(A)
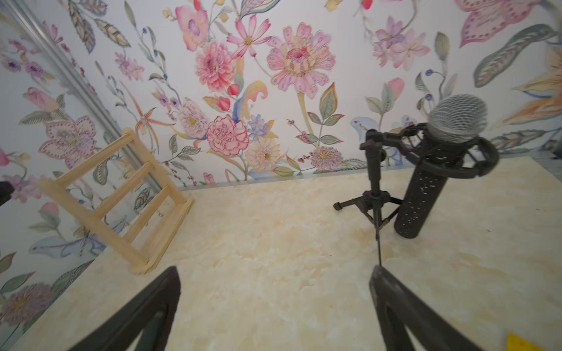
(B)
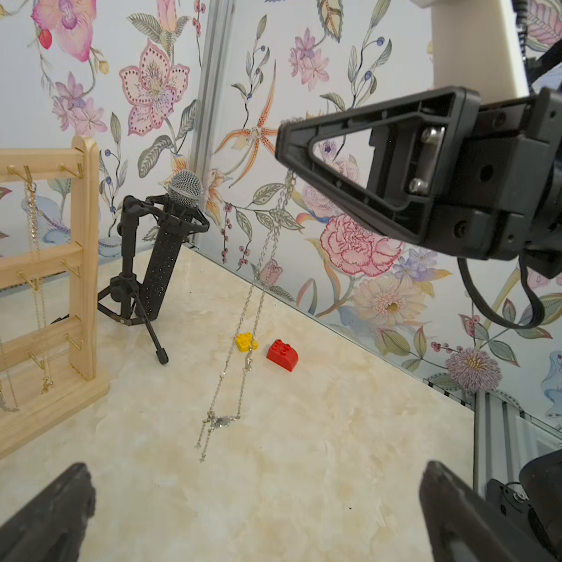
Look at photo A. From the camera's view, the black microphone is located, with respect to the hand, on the right.
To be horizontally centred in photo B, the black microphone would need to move right.
